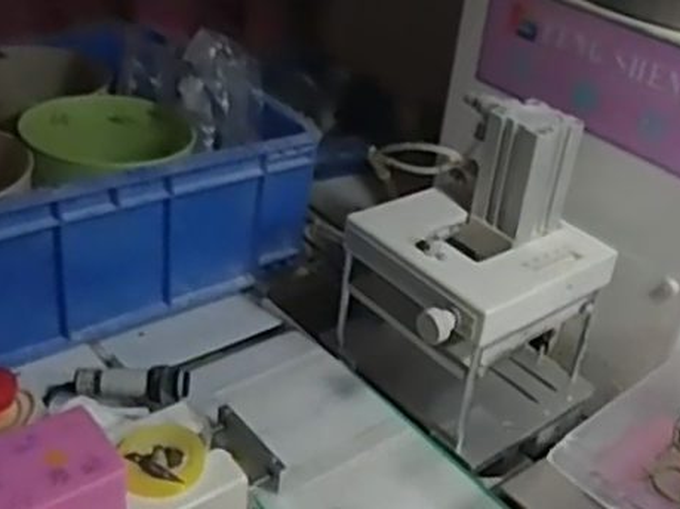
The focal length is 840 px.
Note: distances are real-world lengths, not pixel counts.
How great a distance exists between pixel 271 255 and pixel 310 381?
0.132 metres

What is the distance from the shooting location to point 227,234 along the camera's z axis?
2.051 ft

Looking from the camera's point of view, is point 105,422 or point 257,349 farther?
point 257,349

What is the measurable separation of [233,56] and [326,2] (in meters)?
0.519

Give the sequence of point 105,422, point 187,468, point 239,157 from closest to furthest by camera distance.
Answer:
point 187,468
point 105,422
point 239,157

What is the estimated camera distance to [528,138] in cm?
50.5

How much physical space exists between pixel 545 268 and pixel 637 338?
105mm

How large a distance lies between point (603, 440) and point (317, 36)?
81.6 centimetres

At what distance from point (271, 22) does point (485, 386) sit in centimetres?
73.8

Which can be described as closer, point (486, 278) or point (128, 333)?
point (486, 278)

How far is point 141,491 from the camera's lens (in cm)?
42.6

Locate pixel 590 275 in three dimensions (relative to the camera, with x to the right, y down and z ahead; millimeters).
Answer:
(160, 14, 531)

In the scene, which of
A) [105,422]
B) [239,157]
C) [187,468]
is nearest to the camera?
[187,468]

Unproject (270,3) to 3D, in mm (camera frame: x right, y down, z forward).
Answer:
(-95, -343, 1159)

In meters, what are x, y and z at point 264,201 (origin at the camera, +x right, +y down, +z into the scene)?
(-0.056, -0.039, 0.631)

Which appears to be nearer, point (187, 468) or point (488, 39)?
point (187, 468)

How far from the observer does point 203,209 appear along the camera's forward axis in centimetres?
60.1

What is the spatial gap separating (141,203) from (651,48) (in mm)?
338

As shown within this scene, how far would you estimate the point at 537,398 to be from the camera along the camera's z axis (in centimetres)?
57.1

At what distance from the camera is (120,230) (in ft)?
1.850

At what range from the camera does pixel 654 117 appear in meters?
0.520

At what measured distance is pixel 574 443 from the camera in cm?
41.3

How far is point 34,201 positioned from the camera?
0.517 metres
